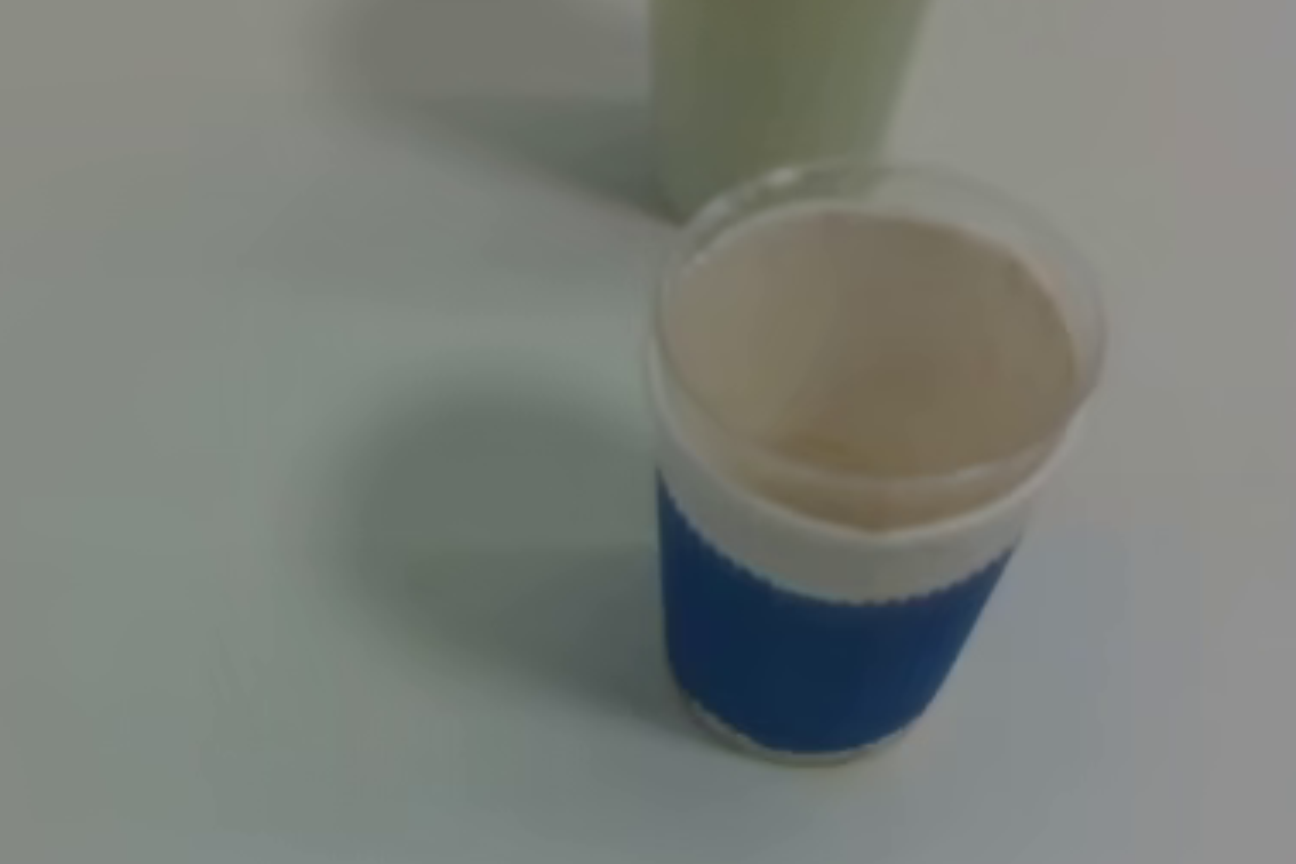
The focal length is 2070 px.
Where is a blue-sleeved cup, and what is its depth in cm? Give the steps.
Position in the image: (876, 334)
Edge pixels: (692, 711), (957, 180)
Apparent size = sqrt((957 - 692)**2 + (711 - 180)**2) = 593 px
Physical size ~ 11.2 cm
Depth = focal length * physical size / apparent size = 2070 * 11.2 / 593 = 39.1 cm
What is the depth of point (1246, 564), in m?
0.44
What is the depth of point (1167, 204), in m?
0.50
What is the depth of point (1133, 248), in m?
0.49
